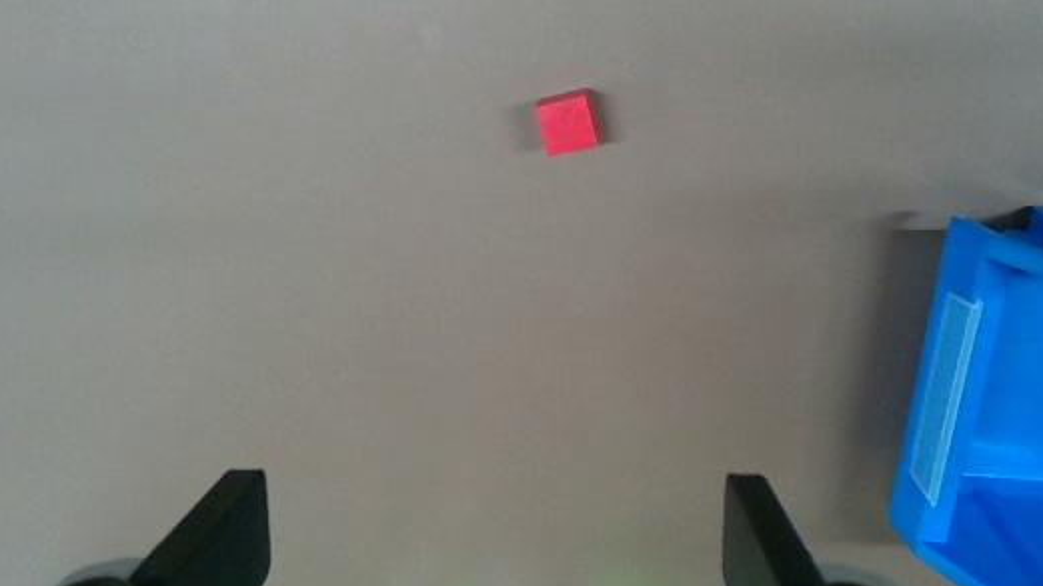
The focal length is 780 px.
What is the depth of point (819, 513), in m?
0.63
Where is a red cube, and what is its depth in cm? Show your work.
Pixel: (569, 119)
Opposite edges: (538, 129), (595, 117)
Apparent span = sqrt((595 - 538)**2 + (129 - 117)**2) = 58 px
Physical span ~ 4.0 cm
Distance from the camera = focal length * physical span / apparent span = 780 * 4.0 / 58 = 53.8 cm
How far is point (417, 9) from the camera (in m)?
0.53
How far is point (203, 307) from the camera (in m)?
0.62
